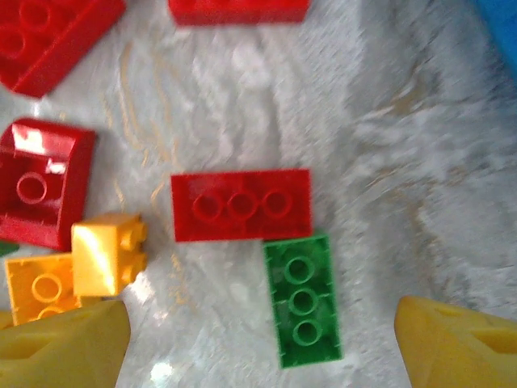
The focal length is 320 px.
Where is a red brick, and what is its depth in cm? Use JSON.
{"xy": [241, 205], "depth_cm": 14.9}
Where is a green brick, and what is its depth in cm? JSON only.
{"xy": [303, 299], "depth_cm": 16.0}
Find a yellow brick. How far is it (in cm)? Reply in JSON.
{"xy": [109, 252], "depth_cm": 13.5}
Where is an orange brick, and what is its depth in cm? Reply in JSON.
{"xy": [40, 287], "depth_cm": 14.7}
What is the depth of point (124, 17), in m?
0.155
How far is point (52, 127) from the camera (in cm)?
14.6
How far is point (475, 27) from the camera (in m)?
0.163
